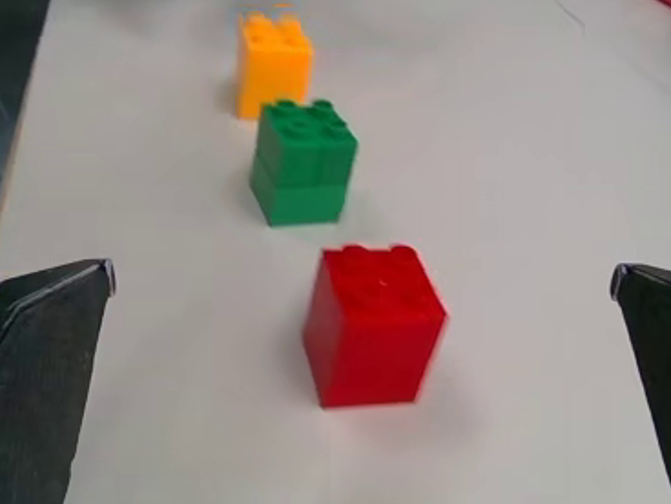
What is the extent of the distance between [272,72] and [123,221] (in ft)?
0.345

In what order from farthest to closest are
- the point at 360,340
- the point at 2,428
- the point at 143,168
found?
the point at 143,168
the point at 360,340
the point at 2,428

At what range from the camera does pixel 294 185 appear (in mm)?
264

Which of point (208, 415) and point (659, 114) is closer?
point (208, 415)

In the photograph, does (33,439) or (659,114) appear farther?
(659,114)

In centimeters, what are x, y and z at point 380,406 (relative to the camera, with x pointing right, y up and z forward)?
(1.3, -4.5, 21.2)

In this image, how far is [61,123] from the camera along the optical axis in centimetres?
30.1

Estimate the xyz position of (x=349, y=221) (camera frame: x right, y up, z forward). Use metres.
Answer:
(0.005, 0.012, 0.285)

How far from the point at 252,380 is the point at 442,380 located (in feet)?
0.193

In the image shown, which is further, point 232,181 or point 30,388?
point 232,181

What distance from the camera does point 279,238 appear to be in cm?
26.9

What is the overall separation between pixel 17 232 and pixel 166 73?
0.141 meters

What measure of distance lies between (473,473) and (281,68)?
7.81 inches

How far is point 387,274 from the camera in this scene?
0.669 ft

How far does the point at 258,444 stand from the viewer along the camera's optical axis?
0.194 meters

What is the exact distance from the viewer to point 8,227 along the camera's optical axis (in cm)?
24.3

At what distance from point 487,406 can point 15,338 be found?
17.2 cm

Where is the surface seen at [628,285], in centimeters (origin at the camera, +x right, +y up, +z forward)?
(3.9, -0.4, 9.8)

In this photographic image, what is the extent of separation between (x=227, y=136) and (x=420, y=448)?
0.174m

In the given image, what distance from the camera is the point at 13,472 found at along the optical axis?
0.069m

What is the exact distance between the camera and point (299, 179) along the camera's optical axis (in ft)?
0.864

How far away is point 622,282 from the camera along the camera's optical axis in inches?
3.92

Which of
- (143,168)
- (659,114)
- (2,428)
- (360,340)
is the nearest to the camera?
(2,428)
